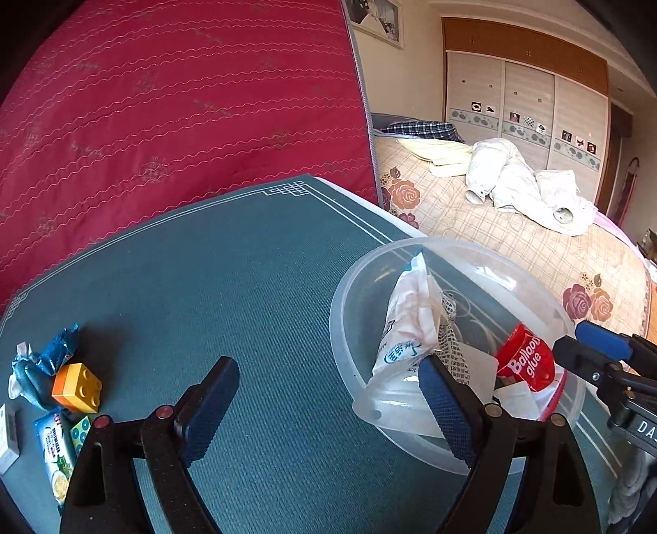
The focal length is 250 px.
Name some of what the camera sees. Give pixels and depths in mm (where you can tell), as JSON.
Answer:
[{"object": "table", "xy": [205, 287], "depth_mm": 238}, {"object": "clear bowl", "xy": [415, 250]}, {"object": "white packet", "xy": [411, 325], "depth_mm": 129}]

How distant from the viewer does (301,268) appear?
26.3 cm

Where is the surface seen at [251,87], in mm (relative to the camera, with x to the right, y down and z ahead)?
(-192, -493, 450)

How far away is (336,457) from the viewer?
12.8 cm

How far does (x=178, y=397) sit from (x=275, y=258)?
17.7 centimetres

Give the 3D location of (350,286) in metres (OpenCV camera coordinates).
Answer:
(0.015, -0.002, 0.194)

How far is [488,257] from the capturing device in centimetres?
23.7

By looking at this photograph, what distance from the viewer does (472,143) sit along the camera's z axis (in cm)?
254.3

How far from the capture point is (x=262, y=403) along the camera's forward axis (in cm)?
15.3

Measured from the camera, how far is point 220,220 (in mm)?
349

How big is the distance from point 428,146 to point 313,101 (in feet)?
1.858

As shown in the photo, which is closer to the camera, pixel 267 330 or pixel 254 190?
pixel 267 330

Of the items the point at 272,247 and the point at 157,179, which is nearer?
the point at 272,247

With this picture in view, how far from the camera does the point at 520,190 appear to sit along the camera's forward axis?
2.277 ft

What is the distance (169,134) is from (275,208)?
1.135ft

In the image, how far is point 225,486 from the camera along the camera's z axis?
10.8cm

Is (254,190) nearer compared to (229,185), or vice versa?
(254,190)

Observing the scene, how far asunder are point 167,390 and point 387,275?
0.211m
